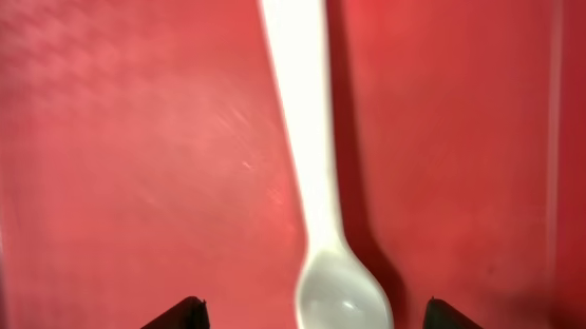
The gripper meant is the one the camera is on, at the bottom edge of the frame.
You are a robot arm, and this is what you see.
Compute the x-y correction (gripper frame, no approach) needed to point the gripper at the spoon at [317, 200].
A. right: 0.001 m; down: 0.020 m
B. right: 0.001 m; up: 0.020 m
B
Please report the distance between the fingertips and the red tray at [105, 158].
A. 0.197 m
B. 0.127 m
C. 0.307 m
B
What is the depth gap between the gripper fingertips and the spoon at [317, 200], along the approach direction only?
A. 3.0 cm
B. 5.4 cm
A
